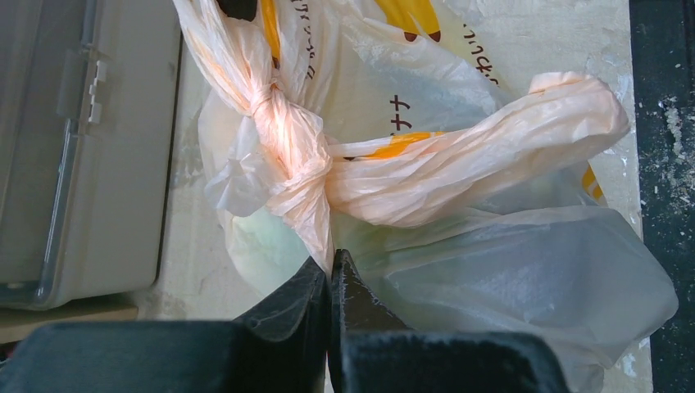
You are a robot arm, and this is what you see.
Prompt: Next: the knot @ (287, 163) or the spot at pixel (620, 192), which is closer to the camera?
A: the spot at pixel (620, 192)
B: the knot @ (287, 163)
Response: B

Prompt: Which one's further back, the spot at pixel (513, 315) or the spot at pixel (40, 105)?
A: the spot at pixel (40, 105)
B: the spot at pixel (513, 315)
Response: A

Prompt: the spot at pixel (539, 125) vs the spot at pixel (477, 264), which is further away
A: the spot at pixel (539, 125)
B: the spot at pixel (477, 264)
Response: B

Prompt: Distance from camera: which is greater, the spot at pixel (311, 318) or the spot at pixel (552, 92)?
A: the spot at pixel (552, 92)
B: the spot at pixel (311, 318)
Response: A

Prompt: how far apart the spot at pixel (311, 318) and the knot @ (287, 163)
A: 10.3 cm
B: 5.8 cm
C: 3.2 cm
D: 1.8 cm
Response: B

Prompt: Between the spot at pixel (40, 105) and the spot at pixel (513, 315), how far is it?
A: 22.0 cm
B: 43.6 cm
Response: B

